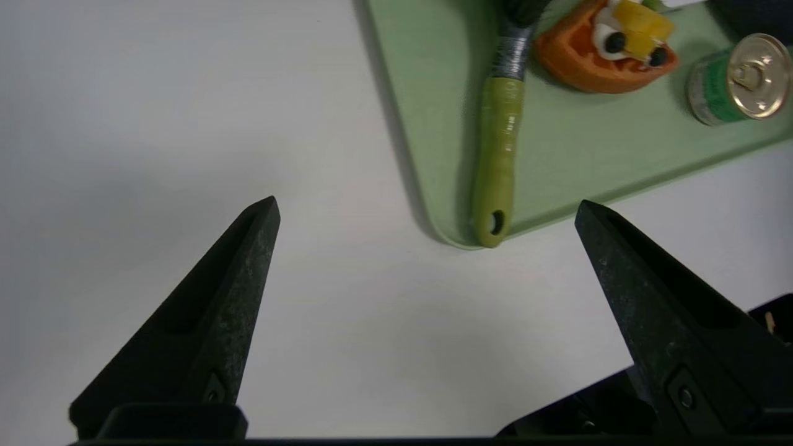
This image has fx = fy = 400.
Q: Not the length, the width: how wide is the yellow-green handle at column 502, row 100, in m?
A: Close to 0.023 metres.
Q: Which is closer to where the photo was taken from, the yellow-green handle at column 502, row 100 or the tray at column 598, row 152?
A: The yellow-green handle is in front.
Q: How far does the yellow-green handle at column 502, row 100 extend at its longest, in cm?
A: I'd guess 11.4 centimetres.
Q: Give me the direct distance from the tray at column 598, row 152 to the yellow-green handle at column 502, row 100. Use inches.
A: My estimate is 4.2 inches.
